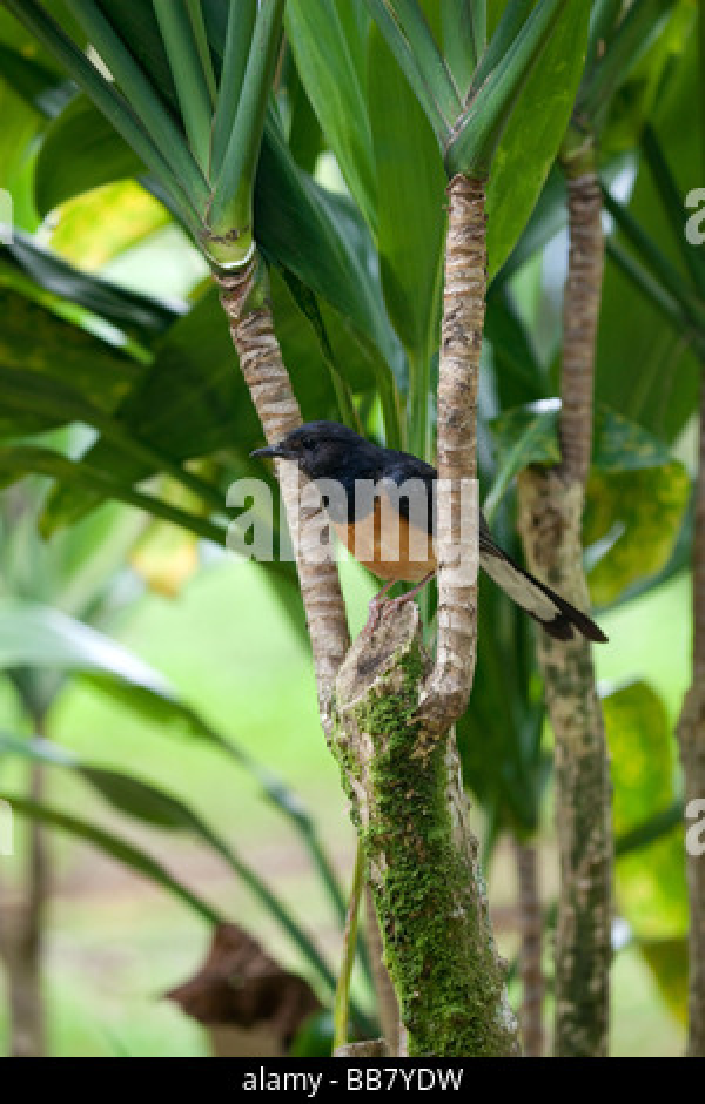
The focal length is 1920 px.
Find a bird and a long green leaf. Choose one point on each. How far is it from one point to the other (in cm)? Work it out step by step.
Bird: at (412, 529), depth ≈ 115.6 cm
Long green leaf: at (407, 224), depth ≈ 117.0 cm
Difference across the image ≈ 18.6 cm
Depth difference = 117.0 - 115.6 = 1.4 cm
Straight-line distance = sqrt(difference across the image^2 + depth difference^2) = sqrt(18.6^2 + 1.4^2) = 18.7 cm
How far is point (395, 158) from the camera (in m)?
1.17
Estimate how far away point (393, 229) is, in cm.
117.4
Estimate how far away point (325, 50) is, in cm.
120.8
